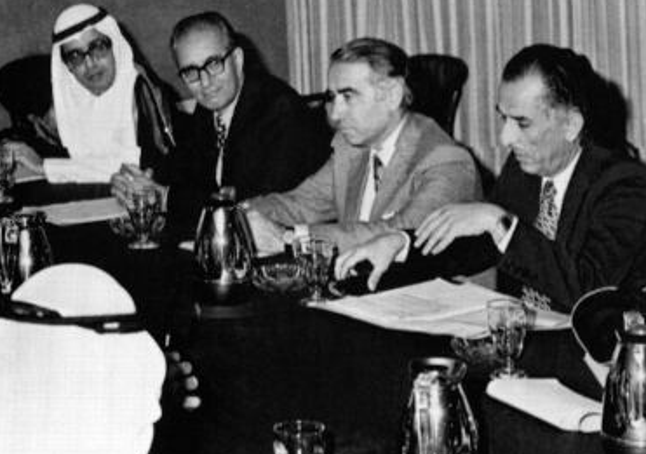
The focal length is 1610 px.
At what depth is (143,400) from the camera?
2.01 metres

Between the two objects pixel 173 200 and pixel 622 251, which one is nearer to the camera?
pixel 622 251

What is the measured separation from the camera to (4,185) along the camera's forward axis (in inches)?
190

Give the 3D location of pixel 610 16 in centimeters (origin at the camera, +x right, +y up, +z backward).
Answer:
(117, 86, -659)

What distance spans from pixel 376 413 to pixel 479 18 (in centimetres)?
460

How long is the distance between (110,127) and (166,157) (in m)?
0.35

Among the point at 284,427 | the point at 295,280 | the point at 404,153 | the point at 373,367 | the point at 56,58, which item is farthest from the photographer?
the point at 56,58

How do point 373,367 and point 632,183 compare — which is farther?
point 632,183

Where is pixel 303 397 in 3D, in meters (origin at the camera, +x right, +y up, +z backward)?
(-0.04, -0.31, -2.95)

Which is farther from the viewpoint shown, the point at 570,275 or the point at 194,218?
the point at 194,218

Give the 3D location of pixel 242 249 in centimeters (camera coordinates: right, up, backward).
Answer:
(-18, -5, -364)

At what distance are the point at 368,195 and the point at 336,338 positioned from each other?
1.31 meters

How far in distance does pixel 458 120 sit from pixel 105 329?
18.1 feet

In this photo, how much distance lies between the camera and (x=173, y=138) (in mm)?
6070

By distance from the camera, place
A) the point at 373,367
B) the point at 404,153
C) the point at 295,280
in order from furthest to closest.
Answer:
the point at 404,153 → the point at 295,280 → the point at 373,367

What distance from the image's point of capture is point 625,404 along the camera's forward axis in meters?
2.52

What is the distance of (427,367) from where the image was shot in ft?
7.89

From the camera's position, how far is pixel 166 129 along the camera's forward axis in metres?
5.85

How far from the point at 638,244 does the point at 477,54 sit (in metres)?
3.52

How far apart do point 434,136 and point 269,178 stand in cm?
71

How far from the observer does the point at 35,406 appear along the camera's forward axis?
199cm

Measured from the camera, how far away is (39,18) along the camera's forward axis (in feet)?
25.6

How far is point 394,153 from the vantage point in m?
4.49
